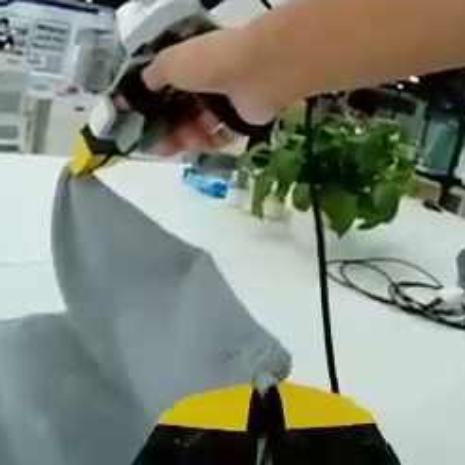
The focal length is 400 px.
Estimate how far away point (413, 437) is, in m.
0.352
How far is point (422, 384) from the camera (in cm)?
45.1
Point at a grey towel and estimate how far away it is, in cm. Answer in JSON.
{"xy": [50, 399], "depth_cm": 26.2}
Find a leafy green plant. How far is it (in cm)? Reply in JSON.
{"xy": [360, 159], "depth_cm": 76.4}
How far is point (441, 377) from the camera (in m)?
0.474
